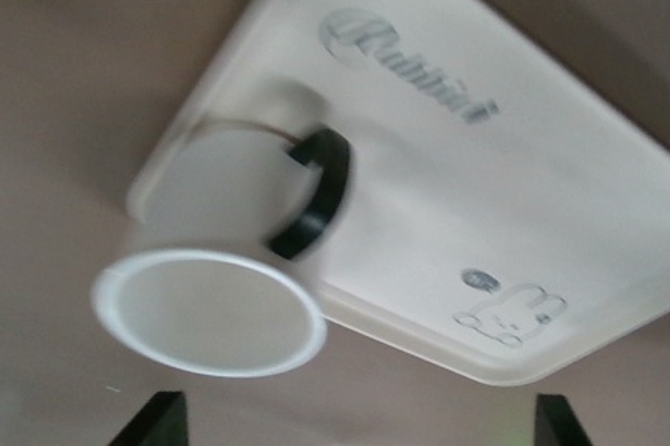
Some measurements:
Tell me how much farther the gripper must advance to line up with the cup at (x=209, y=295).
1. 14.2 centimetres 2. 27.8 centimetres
1.
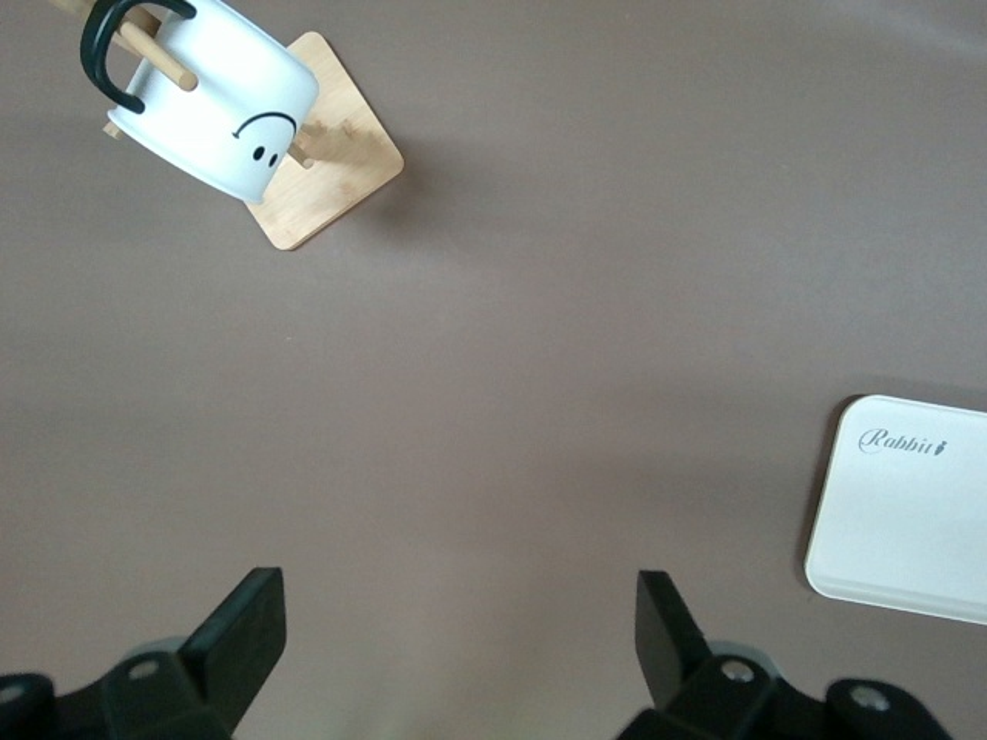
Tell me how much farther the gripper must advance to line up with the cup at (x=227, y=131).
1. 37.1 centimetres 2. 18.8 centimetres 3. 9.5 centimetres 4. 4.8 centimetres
2.
